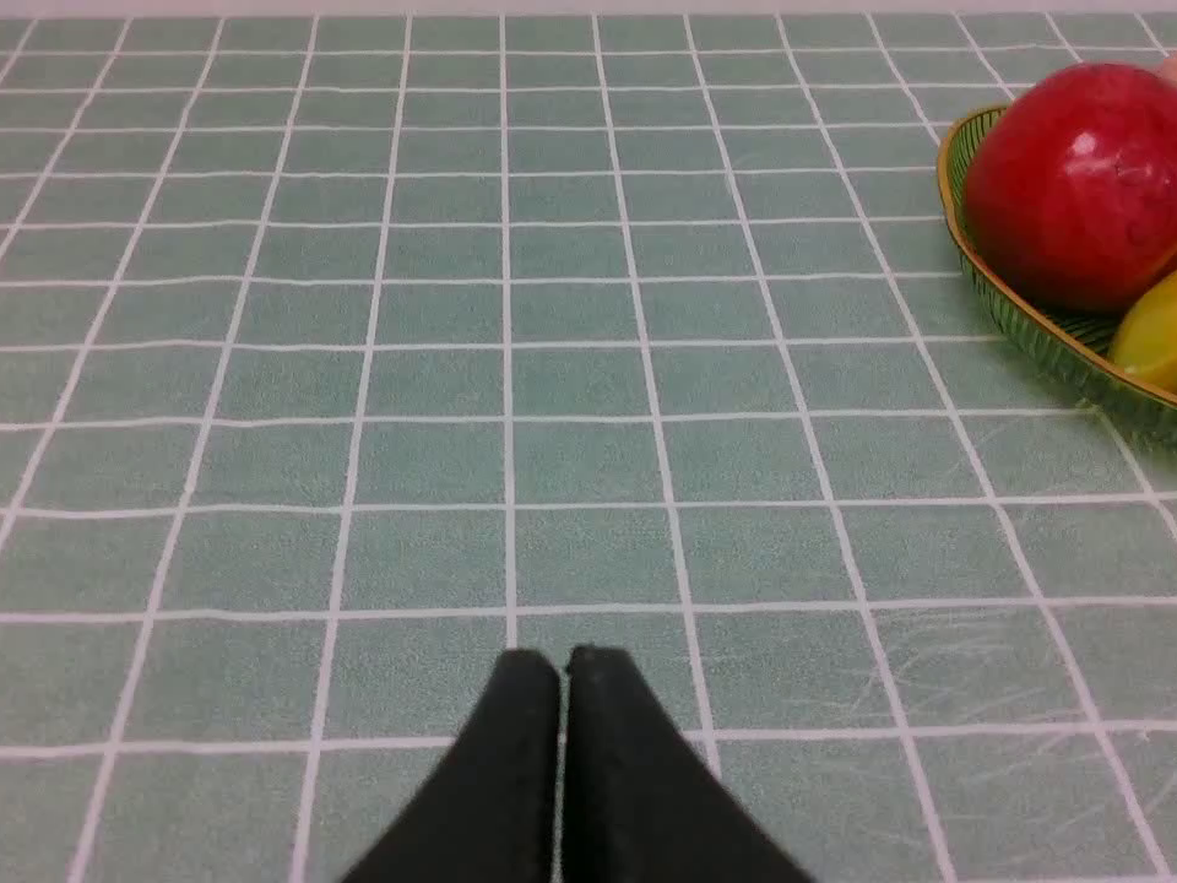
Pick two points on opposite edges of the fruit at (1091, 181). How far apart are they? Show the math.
Actual size ≈ 7.7 cm
Endpoints: (1023, 95), (1165, 274)
Size in pixels = sqrt((1165 - 1023)^2 + (274 - 95)^2) = 228 px
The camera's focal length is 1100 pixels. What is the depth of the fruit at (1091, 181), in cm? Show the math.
Distance = focal length * actual size / size in pixels = 1100 * 7.7 / 228 = 37.1 cm
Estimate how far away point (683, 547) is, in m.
0.328
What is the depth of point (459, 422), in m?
0.365
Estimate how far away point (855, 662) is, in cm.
29.9
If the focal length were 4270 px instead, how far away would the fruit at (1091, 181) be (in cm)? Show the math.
Distance = focal length * actual size / size in pixels = 4270 * 7.7 / 228 = 144.2 cm
